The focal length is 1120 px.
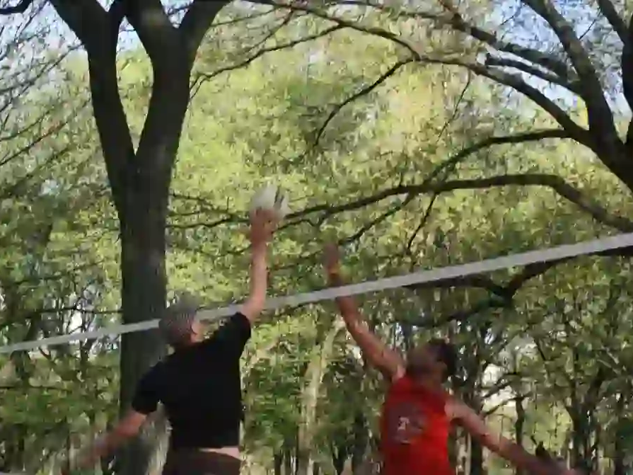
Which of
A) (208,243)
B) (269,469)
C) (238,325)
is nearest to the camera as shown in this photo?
(238,325)

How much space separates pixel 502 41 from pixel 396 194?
218 centimetres

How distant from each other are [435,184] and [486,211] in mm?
5227

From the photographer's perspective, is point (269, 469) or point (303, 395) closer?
point (303, 395)

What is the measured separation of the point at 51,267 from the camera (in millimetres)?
20323

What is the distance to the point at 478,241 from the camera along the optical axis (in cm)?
1823

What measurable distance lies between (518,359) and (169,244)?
12.3 metres

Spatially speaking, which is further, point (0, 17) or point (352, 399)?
point (352, 399)

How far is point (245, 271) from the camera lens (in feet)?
50.9

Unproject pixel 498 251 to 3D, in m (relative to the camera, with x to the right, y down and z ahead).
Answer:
(2.87, 0.22, 17.64)

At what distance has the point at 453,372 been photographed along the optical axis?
4553mm

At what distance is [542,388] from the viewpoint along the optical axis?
2371cm

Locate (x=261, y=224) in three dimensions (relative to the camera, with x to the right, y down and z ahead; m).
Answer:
(-0.22, -0.05, 4.38)

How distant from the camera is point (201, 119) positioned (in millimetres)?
20322

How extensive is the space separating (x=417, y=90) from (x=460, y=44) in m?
2.14

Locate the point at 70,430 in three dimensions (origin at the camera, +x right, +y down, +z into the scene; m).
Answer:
(-6.30, 4.92, 28.48)

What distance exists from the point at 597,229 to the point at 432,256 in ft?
12.8

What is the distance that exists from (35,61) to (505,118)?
7073 mm

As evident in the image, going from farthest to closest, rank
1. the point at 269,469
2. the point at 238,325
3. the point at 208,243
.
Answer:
1. the point at 269,469
2. the point at 208,243
3. the point at 238,325

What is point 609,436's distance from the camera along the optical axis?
26767 millimetres

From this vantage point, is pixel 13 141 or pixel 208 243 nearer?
pixel 208 243

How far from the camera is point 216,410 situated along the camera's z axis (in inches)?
159

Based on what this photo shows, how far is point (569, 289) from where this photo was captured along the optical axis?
61.3ft
